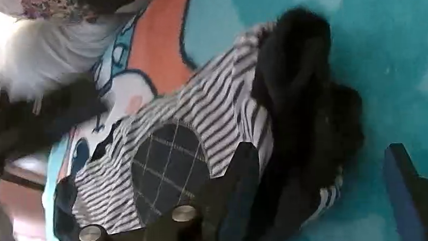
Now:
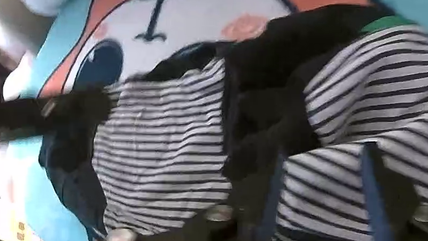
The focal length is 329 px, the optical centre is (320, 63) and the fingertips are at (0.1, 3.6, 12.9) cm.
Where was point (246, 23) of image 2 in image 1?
[133, 102]
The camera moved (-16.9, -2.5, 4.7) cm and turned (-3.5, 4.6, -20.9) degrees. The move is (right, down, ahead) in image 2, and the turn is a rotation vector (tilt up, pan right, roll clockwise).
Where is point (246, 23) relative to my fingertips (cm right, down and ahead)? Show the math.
Match in image 1: (133, 102)
Lens distortion: too large to triangulate
Depth by eye ≈ 25.4 cm
Right of the camera ≈ -5.9 cm
Down from the camera ≈ -3.2 cm
From the fingertips = (right, down, depth) − fingertips = (-5.9, -3.2, 25.4) − (0.1, 3.6, 12.9) = (-6.0, -6.8, 12.5) cm
Between the fingers? no
